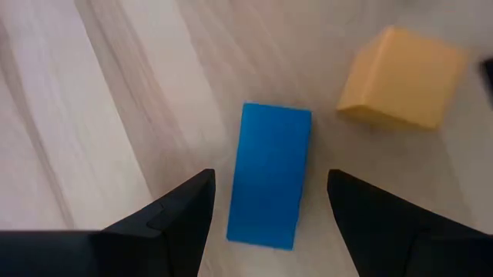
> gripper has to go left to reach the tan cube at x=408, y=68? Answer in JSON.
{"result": false}
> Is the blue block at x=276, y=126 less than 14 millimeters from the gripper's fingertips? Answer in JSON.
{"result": false}
